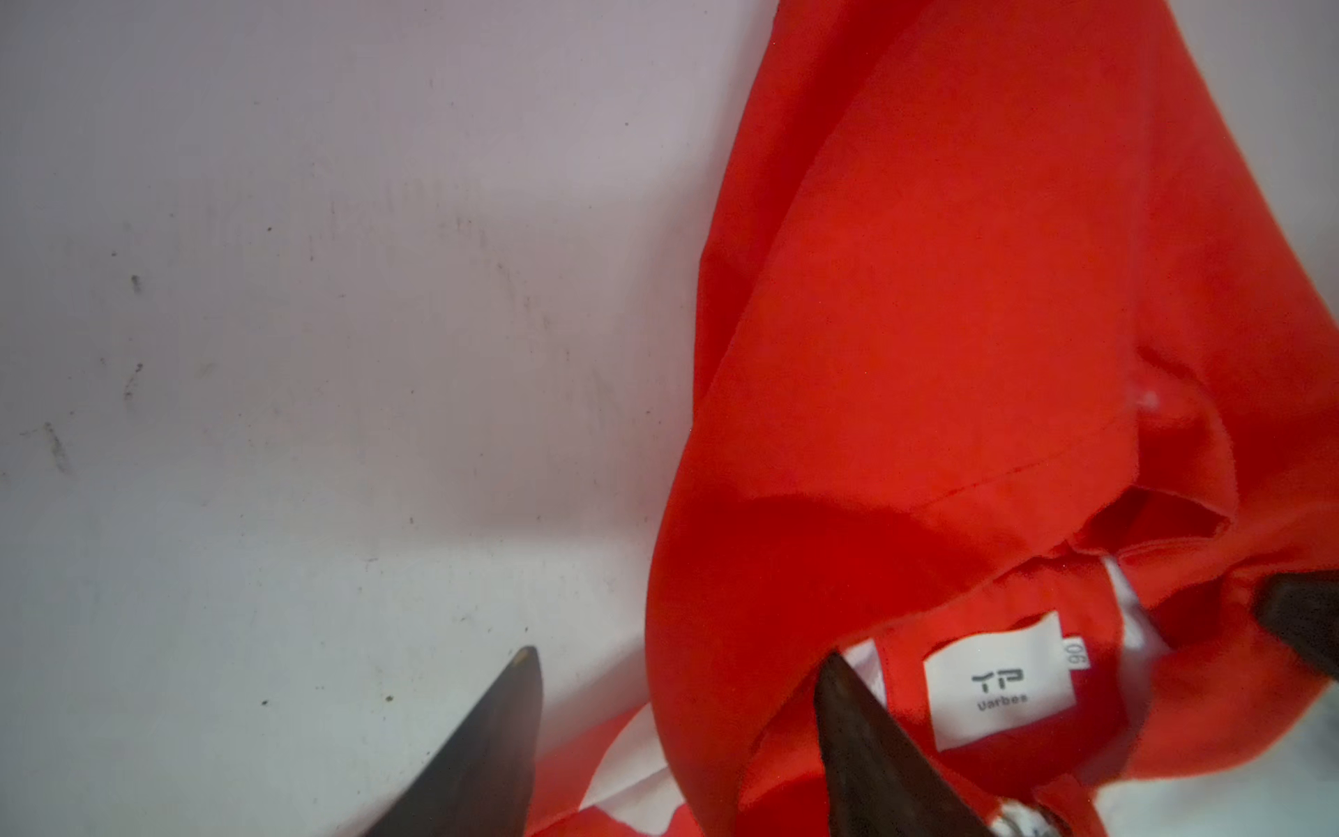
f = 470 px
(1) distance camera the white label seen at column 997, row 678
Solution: About 0.139 metres from the camera.
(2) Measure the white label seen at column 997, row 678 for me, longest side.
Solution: That's around 0.041 metres.
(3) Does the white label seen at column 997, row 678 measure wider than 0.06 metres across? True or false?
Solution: False.
